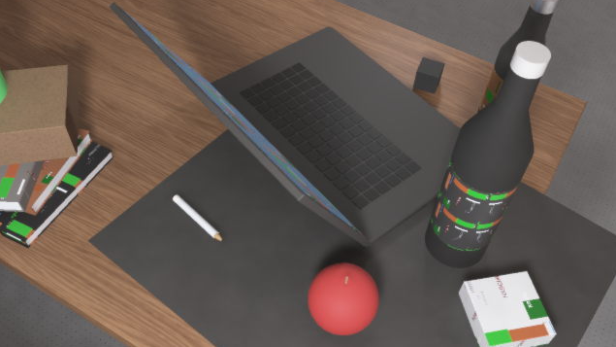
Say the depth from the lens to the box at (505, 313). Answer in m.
0.662 m
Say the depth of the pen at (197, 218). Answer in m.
0.753 m
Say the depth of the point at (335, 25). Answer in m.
1.021 m
